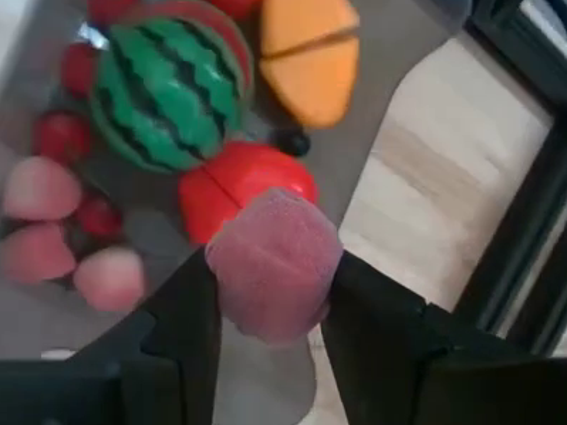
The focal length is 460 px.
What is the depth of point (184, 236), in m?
0.228
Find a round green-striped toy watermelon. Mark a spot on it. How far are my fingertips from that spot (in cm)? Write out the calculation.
Where the fingertips would meet: pixel (269, 263), depth ≈ 10.9 cm
Round green-striped toy watermelon: pixel (168, 95), depth ≈ 16.4 cm
Ahead = object depth − fingertip depth = 16.4 − 10.9 = 5.5 cm
Right of the fingertips ≈ -3.1 cm
Down from the fingertips ≈ -5.0 cm
Total distance = √(ahead² + right² + down²) = √(5.5² + (-3.1)² + (-5.0)²) = 8.1 cm
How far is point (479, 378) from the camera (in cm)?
5.1
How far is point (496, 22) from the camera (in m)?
0.255
